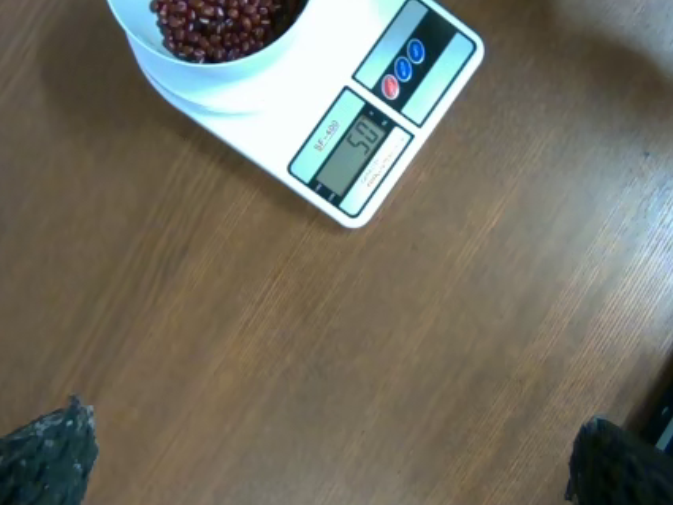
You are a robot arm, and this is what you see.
Depth reading at the surface at column 296, row 222?

35.2 cm

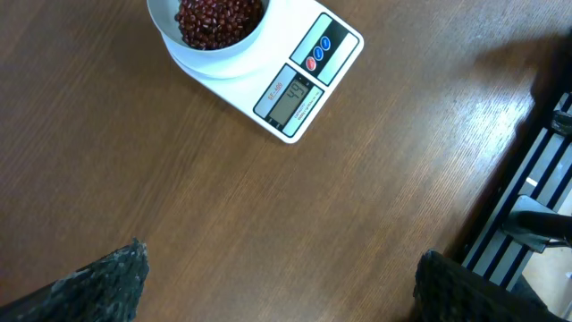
Depth reading at the surface at column 502, row 76?

34.6 cm

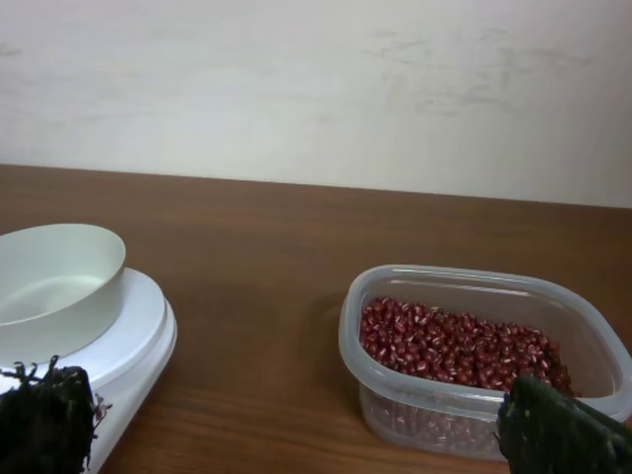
Depth reading at the surface at column 254, row 287?

41.1 cm

